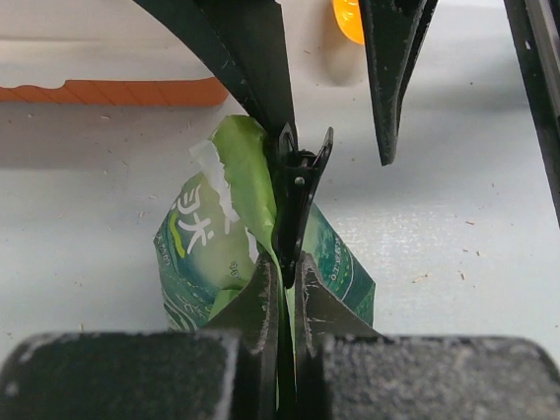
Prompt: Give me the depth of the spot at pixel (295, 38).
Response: About 40.7 cm.

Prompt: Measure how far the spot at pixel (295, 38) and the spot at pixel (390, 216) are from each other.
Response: About 21.5 cm apart.

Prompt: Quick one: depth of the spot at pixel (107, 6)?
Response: It's roughly 26.1 cm from the lens.

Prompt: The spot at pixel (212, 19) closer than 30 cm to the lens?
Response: Yes

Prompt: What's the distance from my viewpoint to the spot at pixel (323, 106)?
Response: It's 38.2 cm away.

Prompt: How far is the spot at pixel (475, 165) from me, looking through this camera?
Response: The spot at pixel (475, 165) sits about 36.4 cm away.

